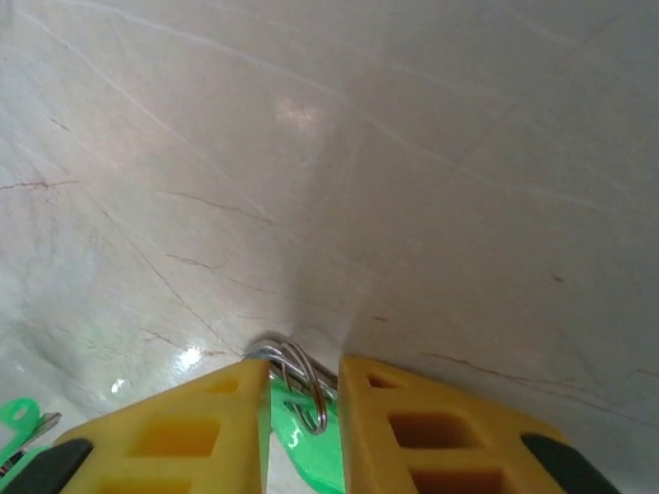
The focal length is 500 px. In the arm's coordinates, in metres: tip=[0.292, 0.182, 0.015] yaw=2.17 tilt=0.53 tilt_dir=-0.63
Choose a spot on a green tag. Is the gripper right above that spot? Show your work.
Green tag: at (316, 456)
Where the gripper would land: (309, 375)
Gap right in the image ≈ 0.001 m
Gap up in the image ≈ -0.030 m
Image right, in the arm's axes = (cos(yaw), sin(yaw)) = (cos(2.17), sin(2.17)) = (-0.564, 0.826)
Image up, in the arm's axes = (-sin(yaw), cos(yaw)) = (-0.826, -0.564)
Move = gap right × image right + gap up × image up = 0.001 × (-0.564, 0.826) + (-0.030) × (-0.826, -0.564) = (0.024, 0.018) m
Target = tip + move = (0.292, 0.182) + (0.024, 0.018) = (0.316, 0.200) m
Length of the move = √(0.024² + 0.018²) = 0.030 m
Lined up (within 0.02 m)? 0.030 ≥ 0.02, so no
